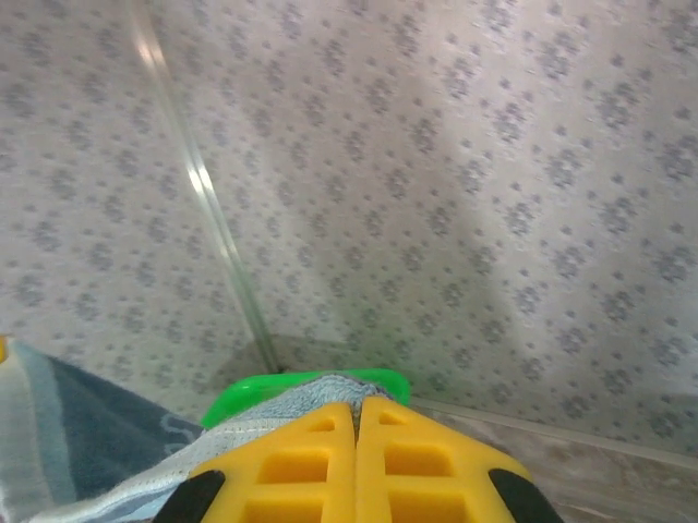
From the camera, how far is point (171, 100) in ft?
2.649

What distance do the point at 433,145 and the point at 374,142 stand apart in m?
0.093

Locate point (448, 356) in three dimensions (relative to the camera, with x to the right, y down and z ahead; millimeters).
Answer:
(176, 170, 761)

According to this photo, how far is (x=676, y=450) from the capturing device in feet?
2.016

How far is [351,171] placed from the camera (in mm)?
688

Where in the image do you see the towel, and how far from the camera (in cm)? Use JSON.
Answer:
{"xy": [273, 409], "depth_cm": 10.9}

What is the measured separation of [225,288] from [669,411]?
819 millimetres

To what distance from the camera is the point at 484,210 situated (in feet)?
1.972

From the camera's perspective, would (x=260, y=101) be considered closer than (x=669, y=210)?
No

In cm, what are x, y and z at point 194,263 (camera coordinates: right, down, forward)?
(-32.1, 0.2, 87.6)

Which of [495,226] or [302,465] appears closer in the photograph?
[302,465]

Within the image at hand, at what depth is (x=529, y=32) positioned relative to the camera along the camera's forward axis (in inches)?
18.75

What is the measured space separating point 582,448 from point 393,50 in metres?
0.643

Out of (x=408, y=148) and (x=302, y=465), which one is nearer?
(x=302, y=465)

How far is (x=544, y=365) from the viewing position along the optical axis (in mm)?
665

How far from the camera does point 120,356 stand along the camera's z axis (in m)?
0.752

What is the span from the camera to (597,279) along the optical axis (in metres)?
0.563

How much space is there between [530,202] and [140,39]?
0.728 meters
